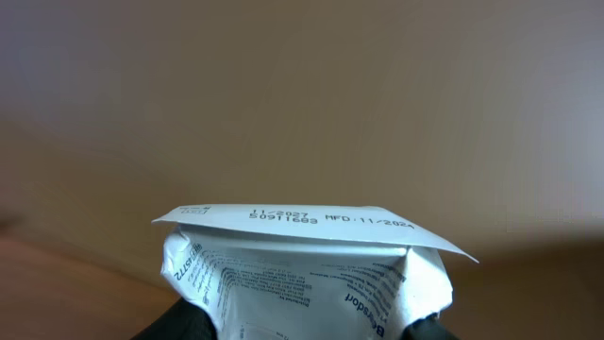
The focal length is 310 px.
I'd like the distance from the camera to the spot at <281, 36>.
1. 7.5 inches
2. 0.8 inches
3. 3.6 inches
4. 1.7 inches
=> 1.
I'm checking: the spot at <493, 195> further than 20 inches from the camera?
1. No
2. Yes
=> 1.
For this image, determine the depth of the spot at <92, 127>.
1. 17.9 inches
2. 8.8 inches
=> 2.
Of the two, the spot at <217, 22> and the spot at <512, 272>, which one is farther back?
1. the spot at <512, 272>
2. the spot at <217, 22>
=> 1.
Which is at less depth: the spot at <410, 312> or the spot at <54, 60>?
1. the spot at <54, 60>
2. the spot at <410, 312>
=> 2.
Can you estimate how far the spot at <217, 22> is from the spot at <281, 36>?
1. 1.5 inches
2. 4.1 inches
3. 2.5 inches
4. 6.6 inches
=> 1.
